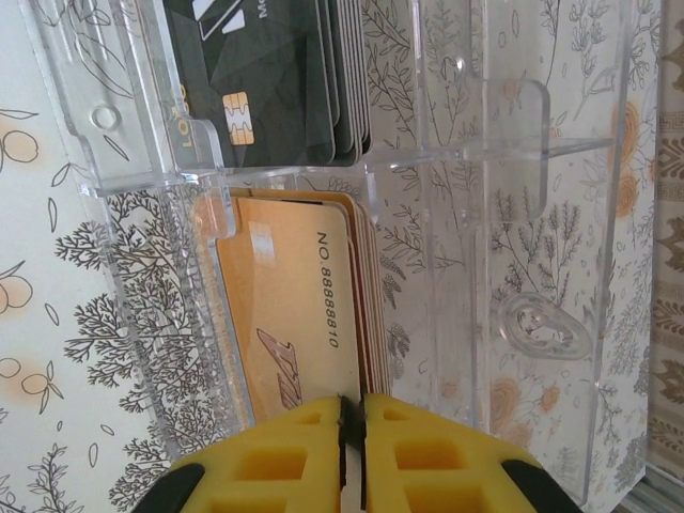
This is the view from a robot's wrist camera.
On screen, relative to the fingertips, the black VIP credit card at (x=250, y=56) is higher.
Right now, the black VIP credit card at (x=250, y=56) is 80 mm from the gripper tips.
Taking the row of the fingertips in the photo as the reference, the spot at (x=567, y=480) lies below it.
